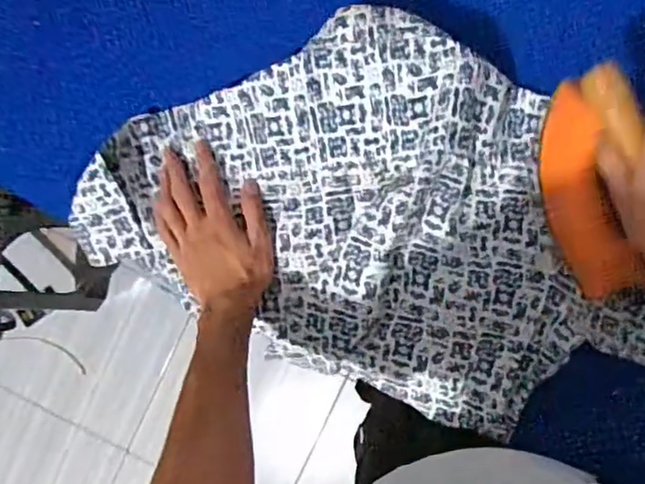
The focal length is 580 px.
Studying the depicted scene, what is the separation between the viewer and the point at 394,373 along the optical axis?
54.9 cm

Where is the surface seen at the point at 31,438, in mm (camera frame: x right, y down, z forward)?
(-694, 481, 1541)

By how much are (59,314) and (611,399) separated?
4.424 ft

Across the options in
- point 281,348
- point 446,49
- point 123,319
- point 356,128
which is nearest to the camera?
point 446,49

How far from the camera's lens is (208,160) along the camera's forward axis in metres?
0.597

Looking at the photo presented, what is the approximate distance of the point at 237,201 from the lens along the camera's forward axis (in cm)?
59.2

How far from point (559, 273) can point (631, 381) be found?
120 mm

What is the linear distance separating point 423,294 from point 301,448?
1005 millimetres

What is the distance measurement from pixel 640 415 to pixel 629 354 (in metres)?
0.056

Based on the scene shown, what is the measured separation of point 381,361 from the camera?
54.9 centimetres

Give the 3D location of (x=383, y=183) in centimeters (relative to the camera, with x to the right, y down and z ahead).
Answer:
(5.9, -5.5, 54.1)

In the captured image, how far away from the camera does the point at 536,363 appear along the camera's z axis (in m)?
0.515

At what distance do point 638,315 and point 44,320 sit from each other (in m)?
1.371

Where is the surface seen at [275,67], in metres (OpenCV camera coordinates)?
(-0.039, -0.157, 0.541)

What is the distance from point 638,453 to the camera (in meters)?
0.480

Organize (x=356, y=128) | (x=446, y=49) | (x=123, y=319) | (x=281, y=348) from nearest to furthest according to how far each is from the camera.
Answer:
(x=446, y=49) → (x=356, y=128) → (x=281, y=348) → (x=123, y=319)

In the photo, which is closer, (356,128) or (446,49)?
(446,49)

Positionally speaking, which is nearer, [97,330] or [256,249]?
[256,249]

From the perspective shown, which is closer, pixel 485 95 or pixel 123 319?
pixel 485 95

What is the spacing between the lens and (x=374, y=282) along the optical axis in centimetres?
51.8

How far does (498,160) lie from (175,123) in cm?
32.1

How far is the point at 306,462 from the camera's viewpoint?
4.582 ft

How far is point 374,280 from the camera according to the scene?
0.517 meters
